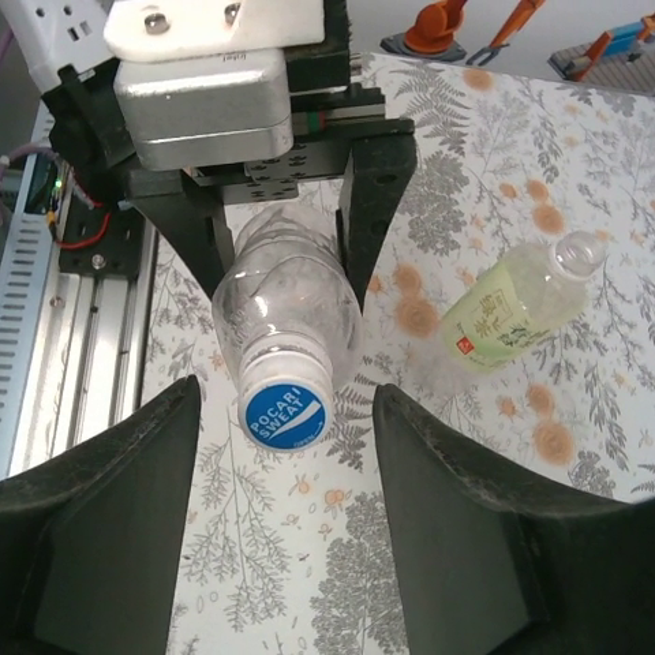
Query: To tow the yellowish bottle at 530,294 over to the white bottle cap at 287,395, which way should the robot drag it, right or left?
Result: left
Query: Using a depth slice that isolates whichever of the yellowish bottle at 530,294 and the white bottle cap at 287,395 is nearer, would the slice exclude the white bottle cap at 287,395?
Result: no
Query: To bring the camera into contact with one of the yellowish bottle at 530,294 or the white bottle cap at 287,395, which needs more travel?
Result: the yellowish bottle
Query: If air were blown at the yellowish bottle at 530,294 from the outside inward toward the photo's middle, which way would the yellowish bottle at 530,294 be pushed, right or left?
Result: left
